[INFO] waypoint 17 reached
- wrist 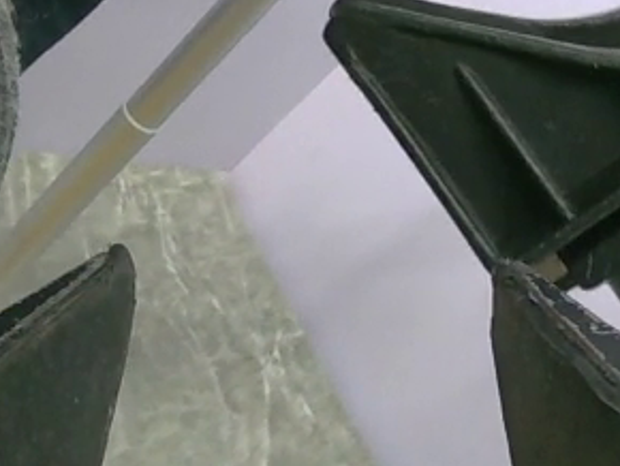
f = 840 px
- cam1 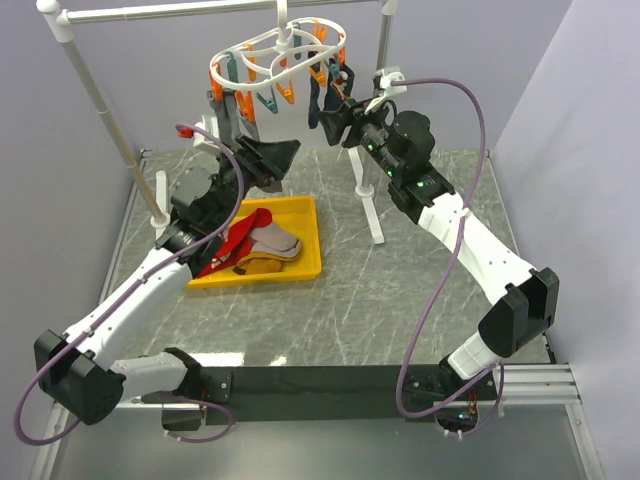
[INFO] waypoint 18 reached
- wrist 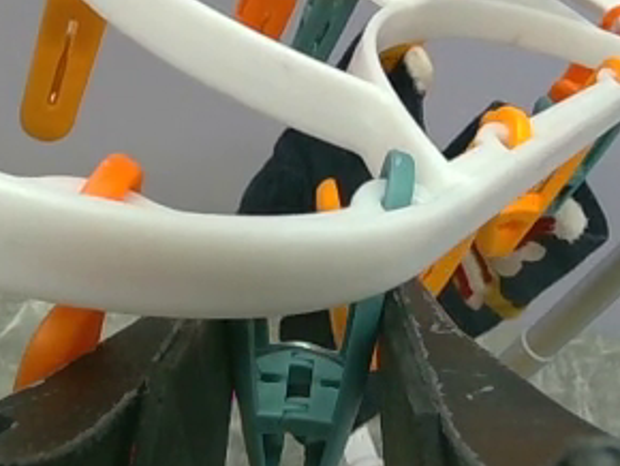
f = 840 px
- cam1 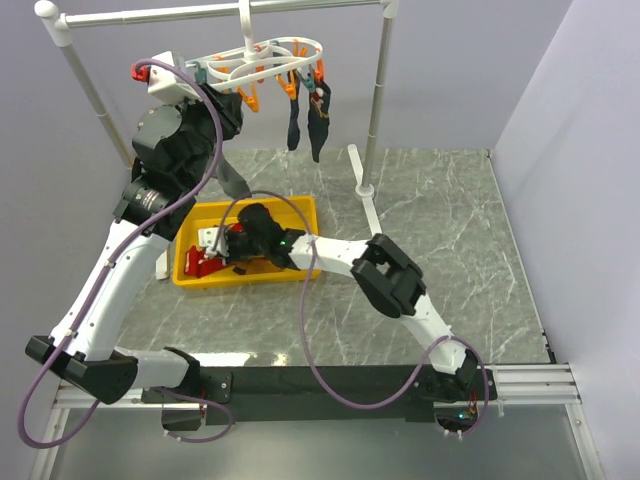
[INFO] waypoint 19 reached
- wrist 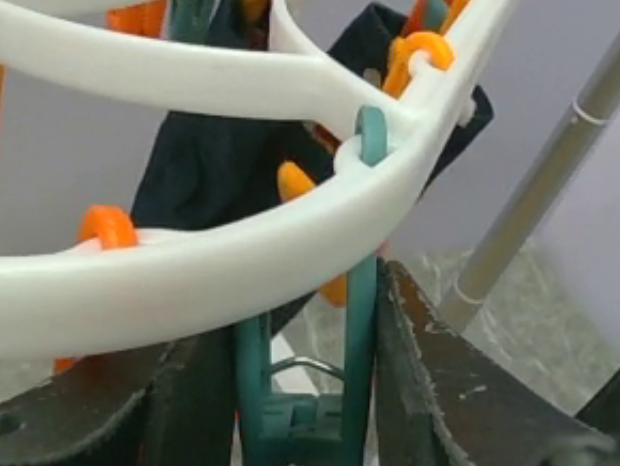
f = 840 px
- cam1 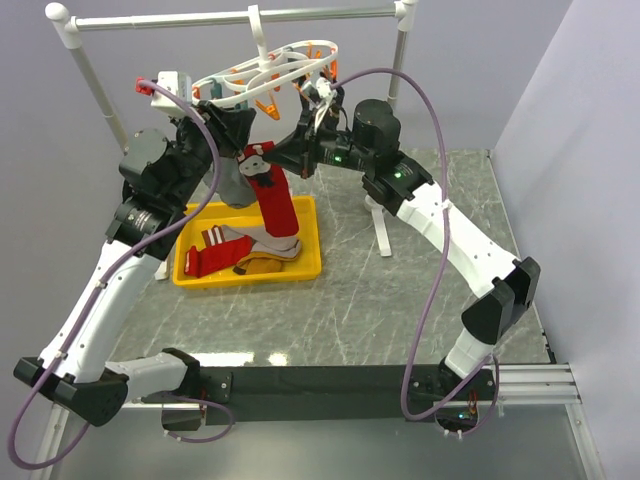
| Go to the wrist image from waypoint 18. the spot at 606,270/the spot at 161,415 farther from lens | spot at 606,270 |
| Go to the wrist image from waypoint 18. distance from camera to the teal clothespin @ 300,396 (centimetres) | 13 |
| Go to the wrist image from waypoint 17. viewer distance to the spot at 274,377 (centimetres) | 83 |
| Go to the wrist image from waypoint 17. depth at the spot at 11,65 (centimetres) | 10 |
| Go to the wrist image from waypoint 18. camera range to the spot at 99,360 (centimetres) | 10 |
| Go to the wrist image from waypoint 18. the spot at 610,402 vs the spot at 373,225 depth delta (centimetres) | 79 |
